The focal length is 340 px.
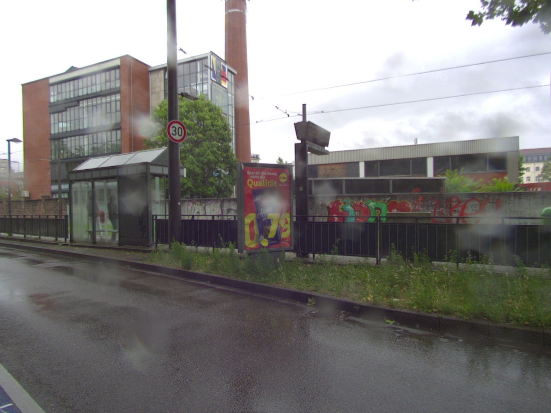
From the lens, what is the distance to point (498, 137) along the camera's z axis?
20.6 meters

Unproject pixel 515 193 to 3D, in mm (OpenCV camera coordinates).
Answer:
(10475, -571, 15914)

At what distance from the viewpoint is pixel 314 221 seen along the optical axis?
788 centimetres

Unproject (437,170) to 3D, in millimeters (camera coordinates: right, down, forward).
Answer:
(9915, -2188, 22026)

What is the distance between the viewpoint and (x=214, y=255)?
7.58 meters

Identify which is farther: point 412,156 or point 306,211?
point 412,156

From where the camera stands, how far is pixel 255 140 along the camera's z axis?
7.23 m

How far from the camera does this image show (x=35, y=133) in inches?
1682

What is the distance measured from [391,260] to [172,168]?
7.38m

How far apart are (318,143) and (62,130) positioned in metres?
42.7

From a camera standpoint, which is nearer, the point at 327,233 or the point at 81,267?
the point at 327,233

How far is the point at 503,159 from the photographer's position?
74.6 feet

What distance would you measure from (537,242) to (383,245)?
97.9 inches

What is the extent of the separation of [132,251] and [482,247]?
899 cm

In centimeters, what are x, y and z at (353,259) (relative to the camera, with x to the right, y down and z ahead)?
(172, 115, 785)

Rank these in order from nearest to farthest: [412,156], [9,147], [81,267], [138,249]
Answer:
[81,267] < [138,249] < [9,147] < [412,156]

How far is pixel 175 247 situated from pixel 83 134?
37.9m

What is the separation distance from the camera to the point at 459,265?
6508 millimetres

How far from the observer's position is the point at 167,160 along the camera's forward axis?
35.5 ft

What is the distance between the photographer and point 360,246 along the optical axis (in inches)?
295

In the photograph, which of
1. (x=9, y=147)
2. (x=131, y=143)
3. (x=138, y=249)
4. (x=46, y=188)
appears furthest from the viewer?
(x=46, y=188)

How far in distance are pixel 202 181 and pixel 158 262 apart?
28.1 meters
